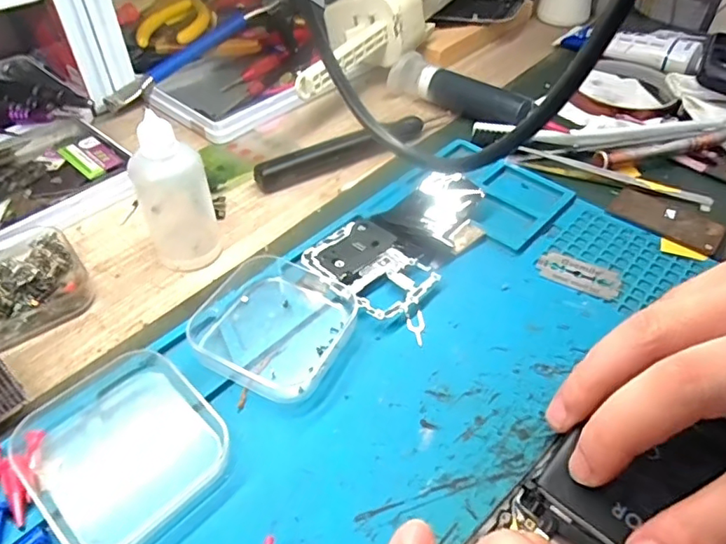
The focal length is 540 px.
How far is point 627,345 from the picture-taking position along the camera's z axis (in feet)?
0.620

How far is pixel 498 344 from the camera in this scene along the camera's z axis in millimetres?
252

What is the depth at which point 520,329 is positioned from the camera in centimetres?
25.8

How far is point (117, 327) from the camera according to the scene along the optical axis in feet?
0.858

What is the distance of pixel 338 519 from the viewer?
0.644 ft

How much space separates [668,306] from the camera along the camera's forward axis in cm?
18.8

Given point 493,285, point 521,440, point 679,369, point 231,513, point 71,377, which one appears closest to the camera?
point 679,369

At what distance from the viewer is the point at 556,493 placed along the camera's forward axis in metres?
0.193

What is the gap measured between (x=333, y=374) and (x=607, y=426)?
0.370 ft

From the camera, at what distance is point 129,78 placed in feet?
1.288

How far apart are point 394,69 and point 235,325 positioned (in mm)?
246

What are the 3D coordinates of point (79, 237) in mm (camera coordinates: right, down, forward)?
(-161, -20, 307)

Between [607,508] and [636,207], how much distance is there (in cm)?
19.4

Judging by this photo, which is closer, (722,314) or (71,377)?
(722,314)

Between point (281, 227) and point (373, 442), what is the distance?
0.144 meters

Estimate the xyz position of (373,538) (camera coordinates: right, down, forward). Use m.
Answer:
(0.004, 0.094, 0.192)

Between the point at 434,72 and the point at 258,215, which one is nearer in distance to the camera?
the point at 258,215

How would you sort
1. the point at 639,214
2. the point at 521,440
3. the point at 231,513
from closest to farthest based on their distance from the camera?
1. the point at 231,513
2. the point at 521,440
3. the point at 639,214

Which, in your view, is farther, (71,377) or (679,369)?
(71,377)

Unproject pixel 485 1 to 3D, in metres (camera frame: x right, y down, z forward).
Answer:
(0.117, -0.258, 0.515)

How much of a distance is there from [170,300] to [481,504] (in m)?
0.175

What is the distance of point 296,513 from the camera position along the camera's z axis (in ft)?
0.647
